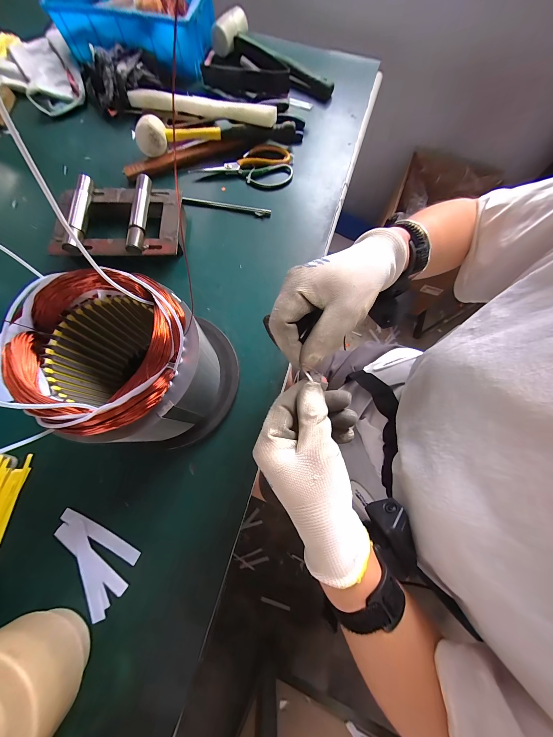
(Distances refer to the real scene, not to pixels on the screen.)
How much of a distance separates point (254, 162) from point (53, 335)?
0.472 metres

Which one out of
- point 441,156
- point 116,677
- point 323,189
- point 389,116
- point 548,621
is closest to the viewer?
point 548,621

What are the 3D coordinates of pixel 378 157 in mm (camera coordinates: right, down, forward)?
(406, -838, 989)

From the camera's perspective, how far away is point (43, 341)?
22.2 centimetres

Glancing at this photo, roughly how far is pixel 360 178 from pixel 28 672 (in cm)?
149.1

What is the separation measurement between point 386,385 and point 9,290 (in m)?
0.712

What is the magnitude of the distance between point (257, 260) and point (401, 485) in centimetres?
38.9

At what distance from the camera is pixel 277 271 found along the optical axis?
0.430 m

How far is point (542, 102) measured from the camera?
725 mm

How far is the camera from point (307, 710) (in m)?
0.704

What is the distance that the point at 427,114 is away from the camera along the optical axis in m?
0.842

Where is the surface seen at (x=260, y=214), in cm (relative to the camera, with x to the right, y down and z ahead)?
(-2.8, -27.8, 44.9)

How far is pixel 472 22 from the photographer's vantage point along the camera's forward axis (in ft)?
1.791

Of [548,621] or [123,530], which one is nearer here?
[548,621]

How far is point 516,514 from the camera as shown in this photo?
16.1 centimetres

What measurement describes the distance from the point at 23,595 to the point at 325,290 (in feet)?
1.592

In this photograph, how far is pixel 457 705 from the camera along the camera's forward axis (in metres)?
0.182

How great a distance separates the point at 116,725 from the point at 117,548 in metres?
0.168

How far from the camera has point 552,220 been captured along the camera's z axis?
0.217 m

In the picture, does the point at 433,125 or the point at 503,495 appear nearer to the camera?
the point at 503,495

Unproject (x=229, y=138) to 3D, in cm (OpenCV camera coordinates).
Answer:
(-8.9, -43.7, 47.4)

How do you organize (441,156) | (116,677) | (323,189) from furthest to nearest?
(441,156) → (323,189) → (116,677)

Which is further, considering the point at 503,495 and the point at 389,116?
the point at 389,116
